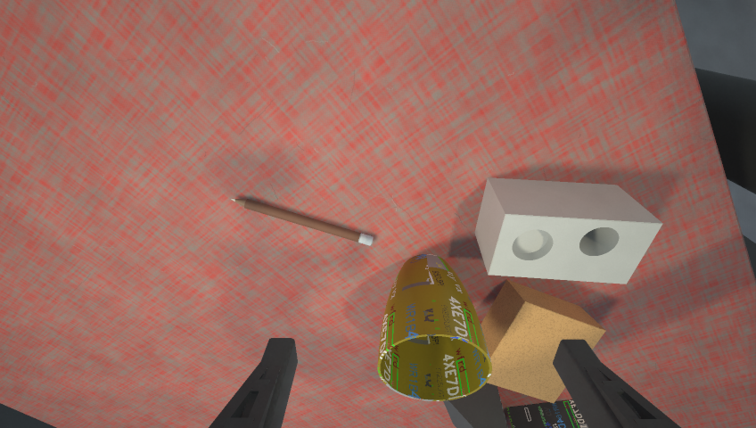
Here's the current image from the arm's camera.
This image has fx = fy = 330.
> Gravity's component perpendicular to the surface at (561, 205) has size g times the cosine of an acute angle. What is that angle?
~90°
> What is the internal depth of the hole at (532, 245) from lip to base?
~0.8 centimetres
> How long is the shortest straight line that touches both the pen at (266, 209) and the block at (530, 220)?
~9.1 centimetres
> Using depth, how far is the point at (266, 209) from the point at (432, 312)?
~16.4 centimetres
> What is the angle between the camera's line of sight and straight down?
~33°
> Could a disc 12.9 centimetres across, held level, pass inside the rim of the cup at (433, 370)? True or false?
false
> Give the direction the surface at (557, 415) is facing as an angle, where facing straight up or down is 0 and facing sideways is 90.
~90°
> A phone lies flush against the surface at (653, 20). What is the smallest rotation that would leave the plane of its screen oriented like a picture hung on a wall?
~90°
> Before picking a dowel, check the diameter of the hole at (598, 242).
~2.5 centimetres
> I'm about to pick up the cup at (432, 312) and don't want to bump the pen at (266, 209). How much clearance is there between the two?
~3.6 centimetres
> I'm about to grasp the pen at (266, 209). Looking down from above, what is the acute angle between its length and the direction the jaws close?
~18°
